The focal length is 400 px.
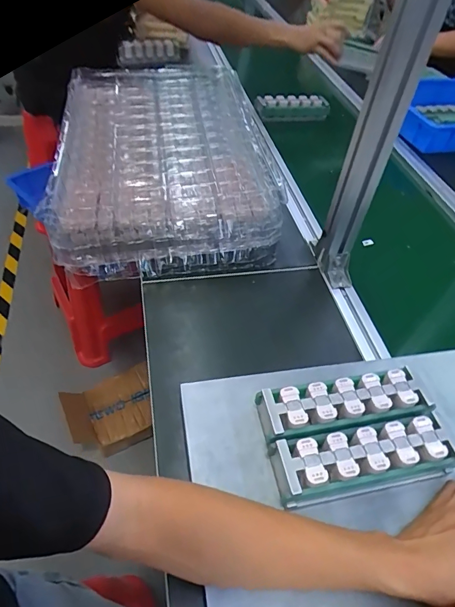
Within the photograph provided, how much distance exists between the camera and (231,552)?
0.345 metres

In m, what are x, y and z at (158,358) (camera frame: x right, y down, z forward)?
(-0.095, 0.076, 0.553)

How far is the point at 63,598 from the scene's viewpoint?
1.646ft

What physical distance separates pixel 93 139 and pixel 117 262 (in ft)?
0.884

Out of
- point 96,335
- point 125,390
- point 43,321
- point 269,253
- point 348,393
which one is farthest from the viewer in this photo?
point 43,321

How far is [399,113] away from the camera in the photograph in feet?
1.647

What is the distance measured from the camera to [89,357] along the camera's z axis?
1366mm

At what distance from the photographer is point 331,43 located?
109.5 cm

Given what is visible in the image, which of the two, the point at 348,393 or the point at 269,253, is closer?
the point at 348,393

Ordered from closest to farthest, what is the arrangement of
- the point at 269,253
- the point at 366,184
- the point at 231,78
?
1. the point at 366,184
2. the point at 269,253
3. the point at 231,78

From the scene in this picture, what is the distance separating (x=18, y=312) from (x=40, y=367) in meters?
0.247

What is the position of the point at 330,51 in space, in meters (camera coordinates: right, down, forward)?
(0.289, -0.704, 1.126)

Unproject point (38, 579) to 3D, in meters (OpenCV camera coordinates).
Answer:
(-0.248, 0.361, 0.527)

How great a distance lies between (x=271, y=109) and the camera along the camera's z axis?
1133 mm

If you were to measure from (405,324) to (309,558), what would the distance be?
678mm

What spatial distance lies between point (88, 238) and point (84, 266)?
0.046 metres

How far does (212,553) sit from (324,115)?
1.157 metres

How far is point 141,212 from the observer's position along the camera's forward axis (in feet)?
2.000

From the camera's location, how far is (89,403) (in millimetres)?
1162

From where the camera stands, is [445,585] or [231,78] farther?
[231,78]

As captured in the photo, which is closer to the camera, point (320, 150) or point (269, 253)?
point (269, 253)

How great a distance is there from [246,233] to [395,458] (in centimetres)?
37.5

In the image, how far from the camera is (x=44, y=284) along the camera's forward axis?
162.1 cm
